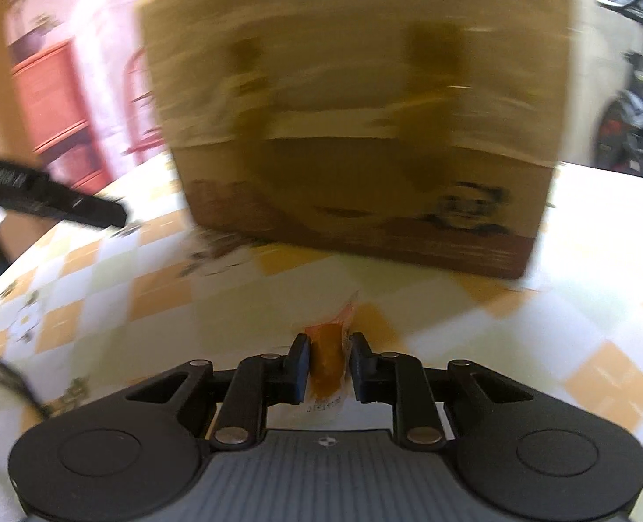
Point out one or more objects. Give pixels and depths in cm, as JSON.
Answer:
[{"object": "taped cardboard box", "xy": [360, 145], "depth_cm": 17.4}, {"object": "small orange snack sachet", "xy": [327, 355], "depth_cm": 12.3}, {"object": "checked tablecloth", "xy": [111, 294], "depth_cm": 23.6}]

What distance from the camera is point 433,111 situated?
0.481ft

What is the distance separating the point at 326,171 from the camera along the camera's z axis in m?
0.195

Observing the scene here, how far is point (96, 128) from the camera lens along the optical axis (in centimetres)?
75.1

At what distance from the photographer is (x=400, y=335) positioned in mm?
174

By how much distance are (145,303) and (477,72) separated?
261 millimetres

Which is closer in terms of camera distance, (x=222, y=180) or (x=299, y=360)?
(x=299, y=360)

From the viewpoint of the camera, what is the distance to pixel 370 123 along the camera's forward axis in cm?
16.4

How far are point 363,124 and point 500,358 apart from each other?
0.146 meters

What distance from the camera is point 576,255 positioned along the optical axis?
200 mm

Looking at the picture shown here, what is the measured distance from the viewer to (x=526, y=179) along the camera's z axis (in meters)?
0.148

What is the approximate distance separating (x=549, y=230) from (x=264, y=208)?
0.237 metres

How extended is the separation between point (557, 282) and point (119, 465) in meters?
0.244

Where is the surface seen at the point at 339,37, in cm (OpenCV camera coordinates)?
(0.9, -11.7, 14.2)

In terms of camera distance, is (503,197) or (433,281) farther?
(433,281)

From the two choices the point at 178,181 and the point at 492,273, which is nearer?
the point at 492,273

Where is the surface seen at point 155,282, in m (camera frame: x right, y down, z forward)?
(-0.135, 0.017, 0.240)

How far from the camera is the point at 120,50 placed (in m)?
0.688
